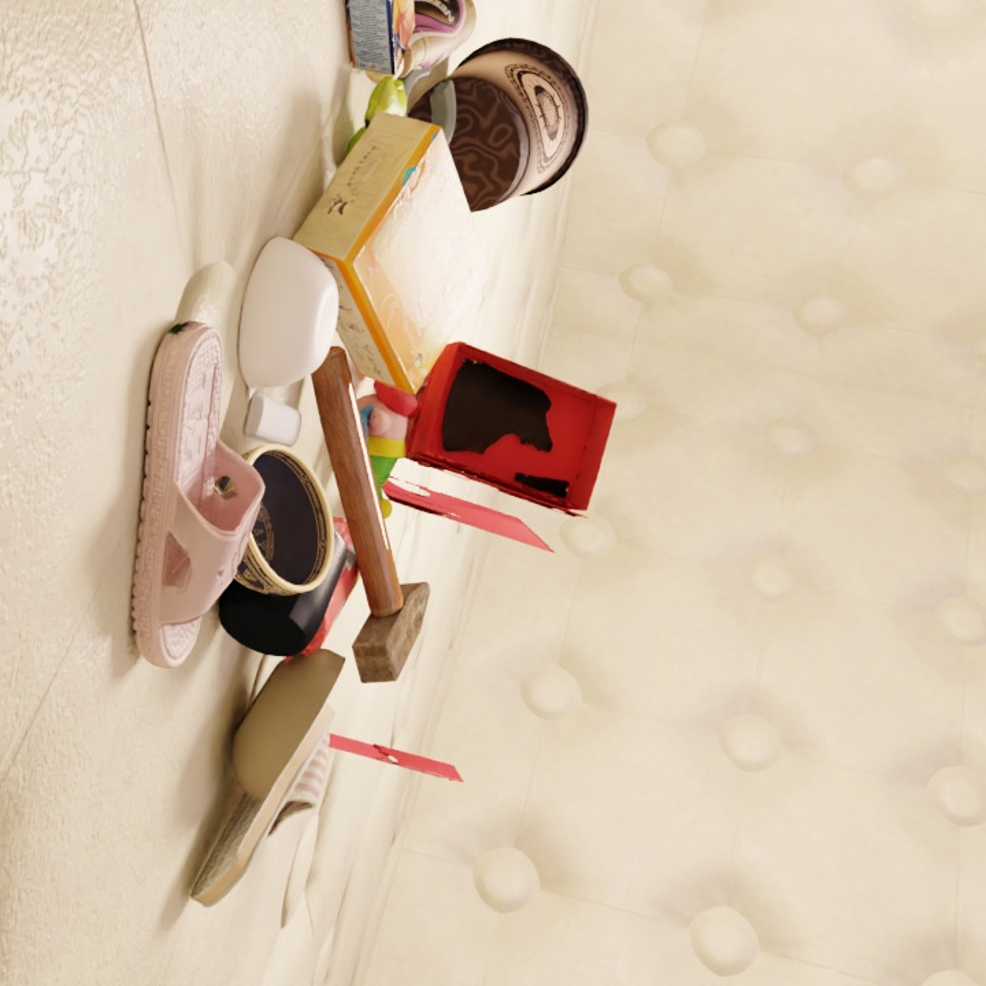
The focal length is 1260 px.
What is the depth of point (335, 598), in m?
1.126
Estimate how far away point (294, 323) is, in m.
0.931
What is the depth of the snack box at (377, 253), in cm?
106.7
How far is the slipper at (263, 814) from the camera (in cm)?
120.5
